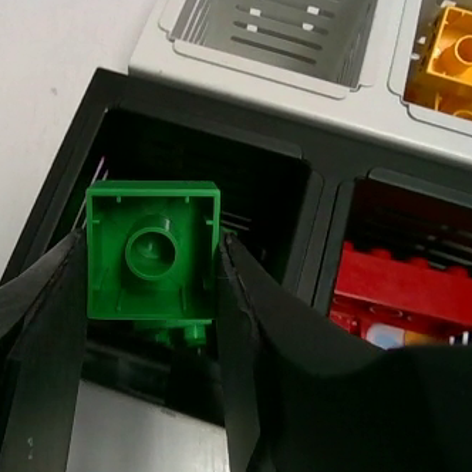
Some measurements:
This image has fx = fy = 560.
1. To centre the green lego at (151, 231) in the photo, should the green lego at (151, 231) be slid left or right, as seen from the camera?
right
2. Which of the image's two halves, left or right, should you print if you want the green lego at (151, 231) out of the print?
right
